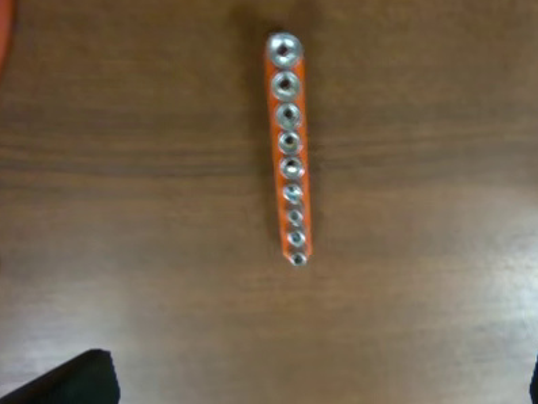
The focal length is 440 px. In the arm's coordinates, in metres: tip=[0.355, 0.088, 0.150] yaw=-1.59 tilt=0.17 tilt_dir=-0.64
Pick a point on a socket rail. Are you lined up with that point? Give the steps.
Socket rail: pixel (287, 147)
Where the gripper would land: (298, 195)
Error right in the image ≈ -0.005 m
Error up in the image ≈ 0.025 m
Image right, in the arm's axes = (cos(yaw), sin(yaw)) = (cos(-1.59), sin(-1.59)) = (-0.019, -1.000)
Image up, in the arm's axes = (-sin(yaw), cos(yaw)) = (1.000, -0.019)
Move = error right × image right + error up × image up = -0.005 × (-0.019, -1.000) + 0.025 × (1.000, -0.019) = (0.025, 0.005) m
Target = tip + move = (0.355, 0.088) + (0.025, 0.005) = (0.380, 0.093) m
Distance to move = √(0.025² + 0.005²) = 0.025 m
Lined up (within 0.02 m)? 0.025 ≥ 0.02, so no
